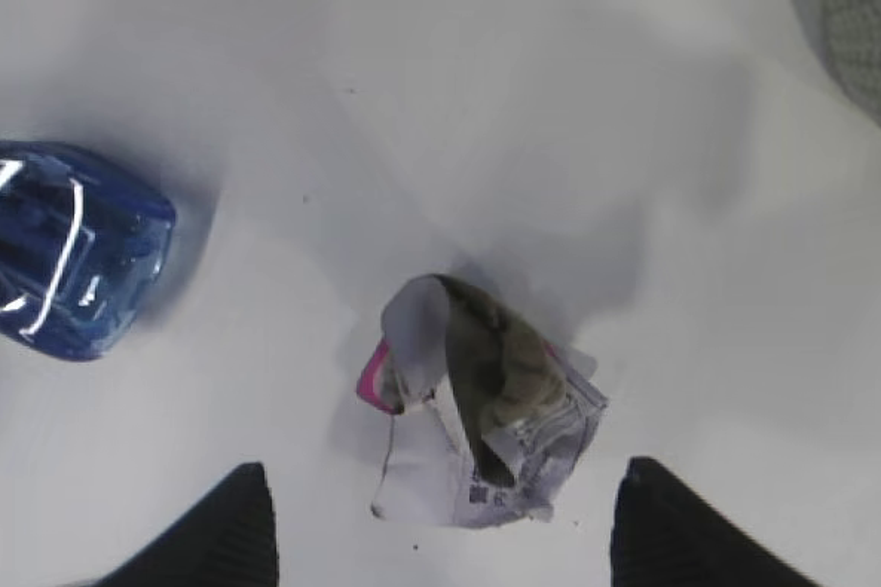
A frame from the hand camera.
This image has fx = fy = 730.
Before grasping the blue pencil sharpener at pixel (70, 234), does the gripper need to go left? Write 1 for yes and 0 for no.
1

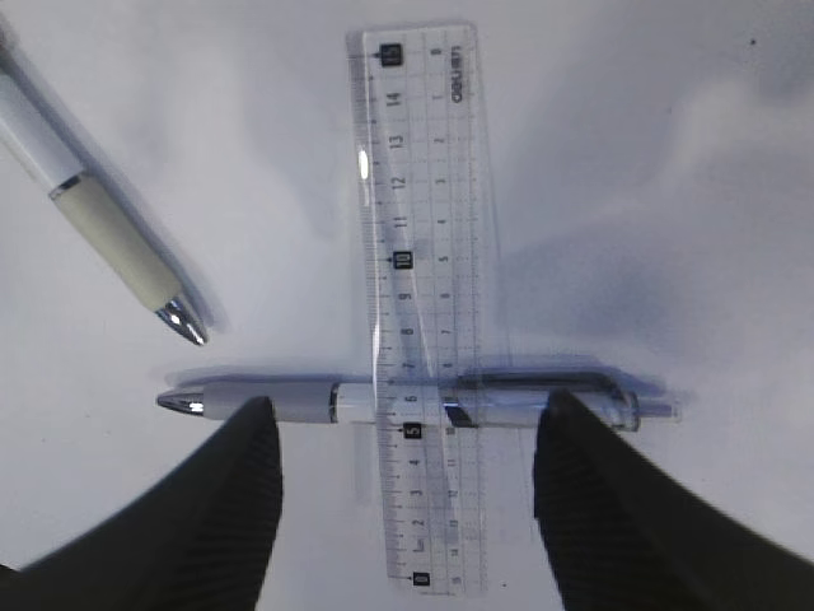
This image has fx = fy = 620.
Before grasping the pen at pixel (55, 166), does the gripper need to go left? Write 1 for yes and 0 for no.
1

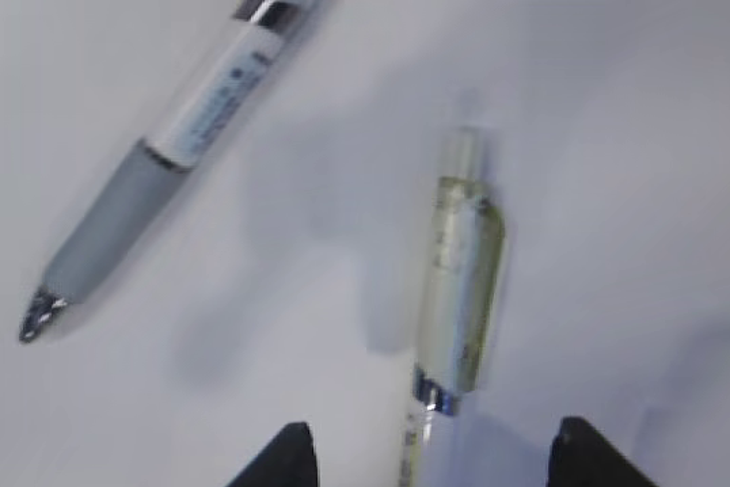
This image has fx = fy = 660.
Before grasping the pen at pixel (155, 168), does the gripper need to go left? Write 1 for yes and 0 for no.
1

